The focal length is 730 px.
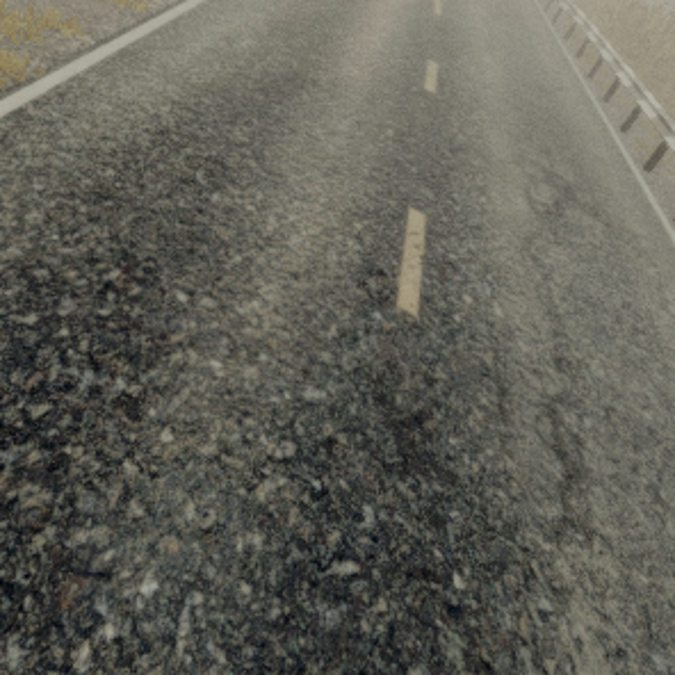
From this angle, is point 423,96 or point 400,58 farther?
point 400,58

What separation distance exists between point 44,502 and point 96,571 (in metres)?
0.38

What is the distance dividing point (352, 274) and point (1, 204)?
263 cm

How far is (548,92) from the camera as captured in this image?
13660mm

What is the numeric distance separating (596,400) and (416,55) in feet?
25.0

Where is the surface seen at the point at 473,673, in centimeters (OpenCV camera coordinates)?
(56, 142, 370)

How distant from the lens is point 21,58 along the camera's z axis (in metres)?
6.53

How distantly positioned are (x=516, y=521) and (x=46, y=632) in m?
2.65

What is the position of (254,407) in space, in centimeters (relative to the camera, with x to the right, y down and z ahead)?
(-49, 36, 424)

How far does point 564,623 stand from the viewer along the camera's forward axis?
4.18m

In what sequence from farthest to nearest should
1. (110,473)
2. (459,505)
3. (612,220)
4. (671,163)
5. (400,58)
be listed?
(671,163) → (400,58) → (612,220) → (459,505) → (110,473)

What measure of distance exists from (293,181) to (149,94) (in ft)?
5.66

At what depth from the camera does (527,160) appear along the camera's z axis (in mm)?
9772

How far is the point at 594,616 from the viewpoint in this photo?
4318 millimetres

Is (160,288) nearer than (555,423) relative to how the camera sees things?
Yes

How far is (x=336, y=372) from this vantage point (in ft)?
15.7

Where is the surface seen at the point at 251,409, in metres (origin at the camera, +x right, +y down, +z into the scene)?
(-0.50, 0.37, 4.22)

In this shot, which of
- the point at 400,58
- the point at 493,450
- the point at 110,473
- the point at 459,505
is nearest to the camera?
the point at 110,473

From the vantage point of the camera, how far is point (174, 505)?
3559mm

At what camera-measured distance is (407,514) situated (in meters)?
4.19

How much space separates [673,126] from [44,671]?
12.0 m

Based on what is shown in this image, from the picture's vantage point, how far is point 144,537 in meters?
3.38

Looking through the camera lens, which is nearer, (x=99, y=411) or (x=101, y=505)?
(x=101, y=505)
